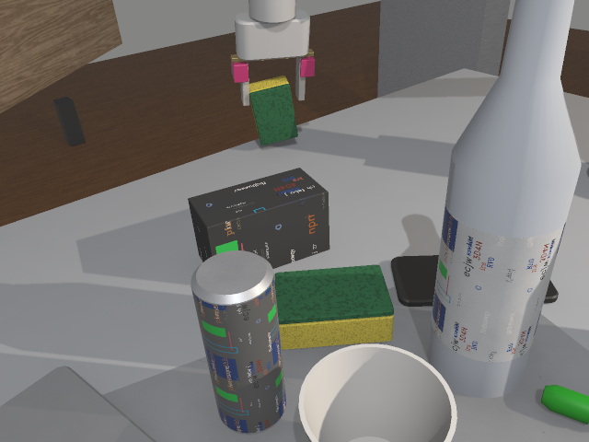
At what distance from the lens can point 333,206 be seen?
0.639 meters

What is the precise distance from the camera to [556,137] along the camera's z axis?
28.5 centimetres

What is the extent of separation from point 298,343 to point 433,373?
0.489 ft

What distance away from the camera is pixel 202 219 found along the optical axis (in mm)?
490

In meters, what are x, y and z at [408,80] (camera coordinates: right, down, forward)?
(0.507, -0.626, 2.259)

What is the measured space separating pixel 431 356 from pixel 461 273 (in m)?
0.102

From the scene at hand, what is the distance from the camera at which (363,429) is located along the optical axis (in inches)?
14.18

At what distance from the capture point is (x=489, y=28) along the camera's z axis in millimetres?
1899

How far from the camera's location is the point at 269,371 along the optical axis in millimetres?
345

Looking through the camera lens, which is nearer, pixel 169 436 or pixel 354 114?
pixel 169 436

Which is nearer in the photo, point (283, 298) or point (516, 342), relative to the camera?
point (516, 342)

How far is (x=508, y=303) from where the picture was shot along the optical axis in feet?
1.104

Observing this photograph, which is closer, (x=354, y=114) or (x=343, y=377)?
(x=343, y=377)

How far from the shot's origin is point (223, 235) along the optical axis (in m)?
0.489

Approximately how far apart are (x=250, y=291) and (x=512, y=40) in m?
0.206

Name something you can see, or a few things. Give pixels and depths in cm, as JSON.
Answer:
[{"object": "can", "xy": [241, 339], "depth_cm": 31.9}, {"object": "sponge", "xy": [333, 307], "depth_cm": 43.0}, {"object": "box", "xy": [264, 218], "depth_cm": 50.2}]

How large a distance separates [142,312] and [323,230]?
0.665 ft

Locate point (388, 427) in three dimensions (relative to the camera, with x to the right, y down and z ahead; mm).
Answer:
(66, 145, 355)
